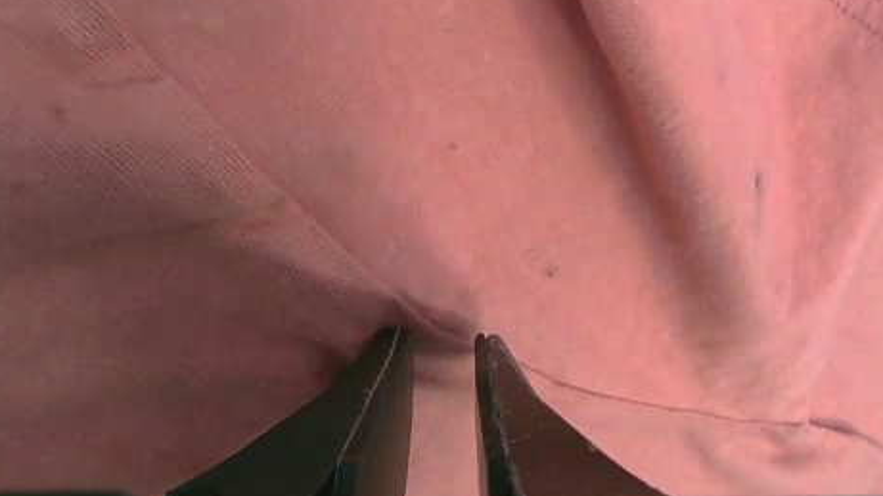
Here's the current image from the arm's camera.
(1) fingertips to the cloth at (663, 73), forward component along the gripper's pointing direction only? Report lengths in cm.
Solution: 4.3 cm
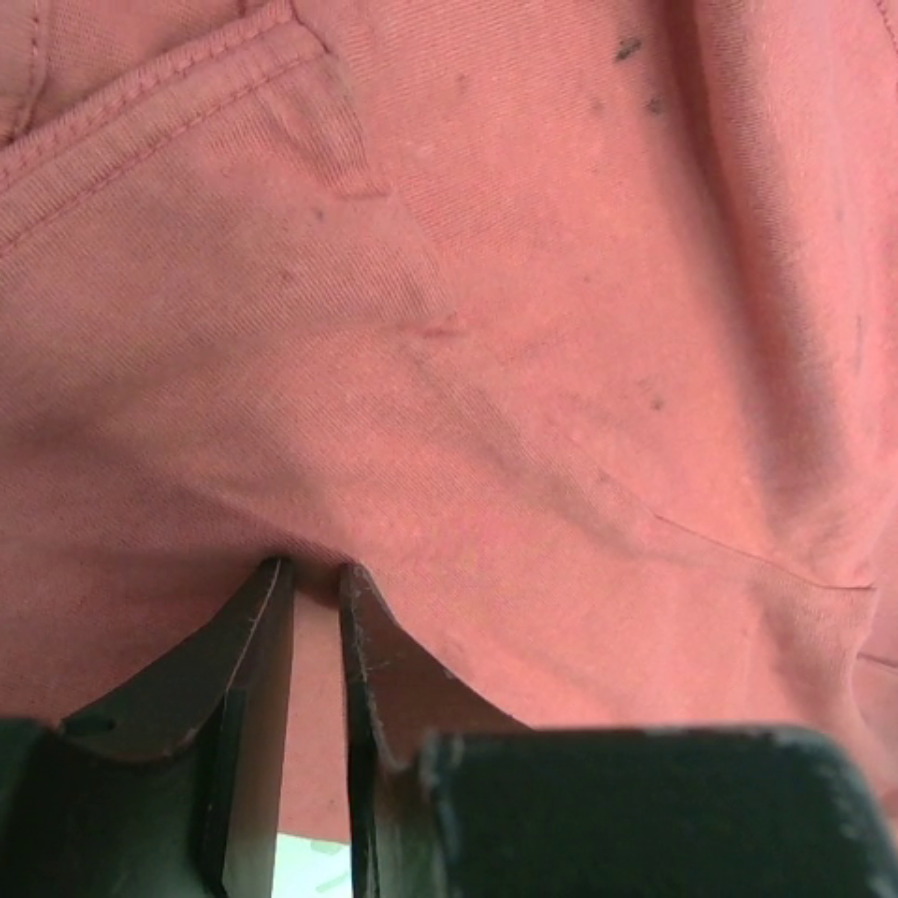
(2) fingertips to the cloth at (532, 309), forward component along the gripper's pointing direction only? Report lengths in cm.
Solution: 4.1 cm
